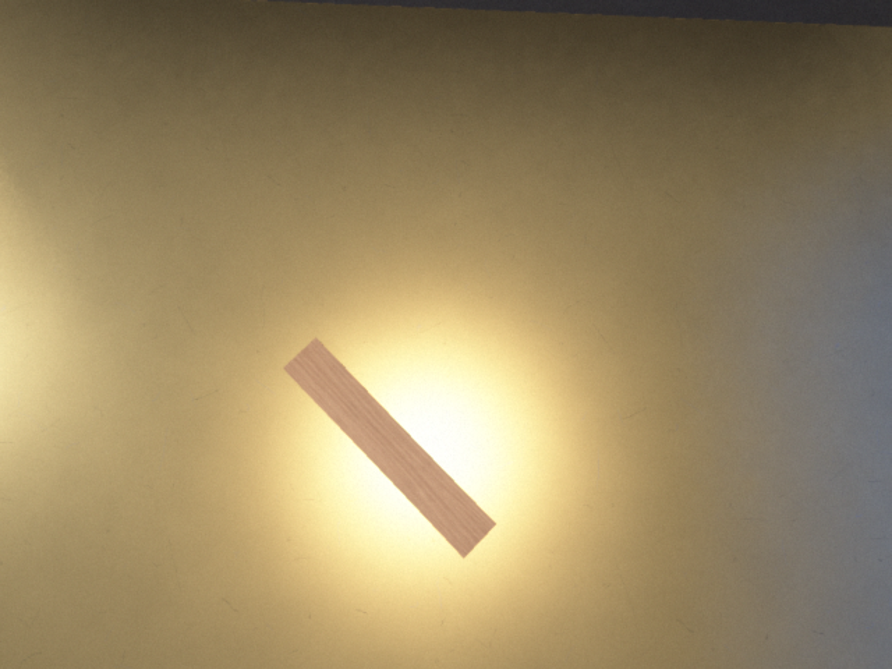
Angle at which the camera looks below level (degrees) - 79 deg
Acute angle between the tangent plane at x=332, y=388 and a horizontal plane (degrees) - 0 deg
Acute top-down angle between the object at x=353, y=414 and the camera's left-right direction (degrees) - 45 deg
